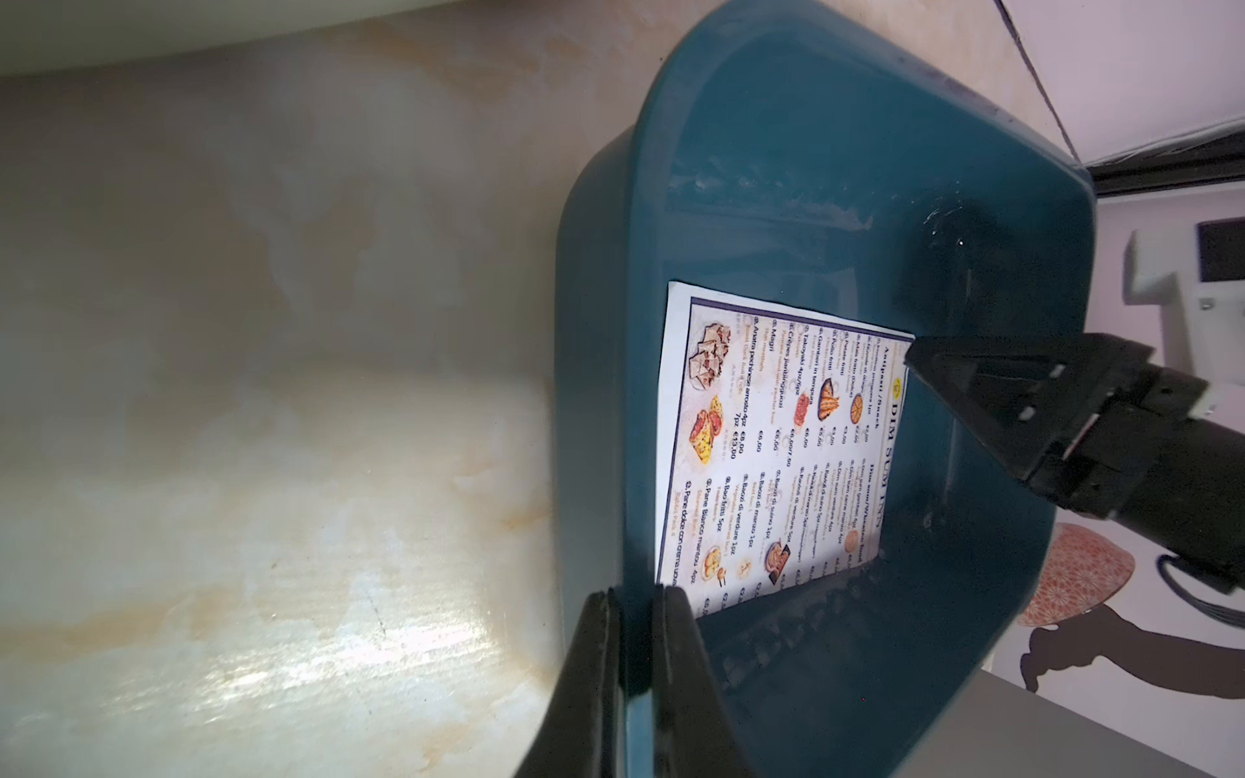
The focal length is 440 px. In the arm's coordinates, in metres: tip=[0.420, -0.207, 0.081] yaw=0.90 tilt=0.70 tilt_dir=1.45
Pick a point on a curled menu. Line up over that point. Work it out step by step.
Curled menu: pixel (780, 384)
Where the gripper would land: (519, 513)
Offset right in the image ≈ 0.125 m
Offset up in the image ≈ 0.030 m
Image right, in the arm's axes = (cos(yaw), sin(yaw)) = (cos(0.90), sin(0.90)) = (0.622, 0.783)
Image up, in the arm's axes = (-sin(yaw), cos(yaw)) = (-0.783, 0.622)
Move = offset right × image right + offset up × image up = 0.125 × (0.622, 0.783) + 0.030 × (-0.783, 0.622) = (0.054, 0.117) m
Goal = tip + move = (0.420, -0.207) + (0.054, 0.117) = (0.474, -0.090) m
Distance to move = √(0.054² + 0.117²) = 0.129 m
Already lined up (within 0.02 m)? 0.129 ≥ 0.02, so no
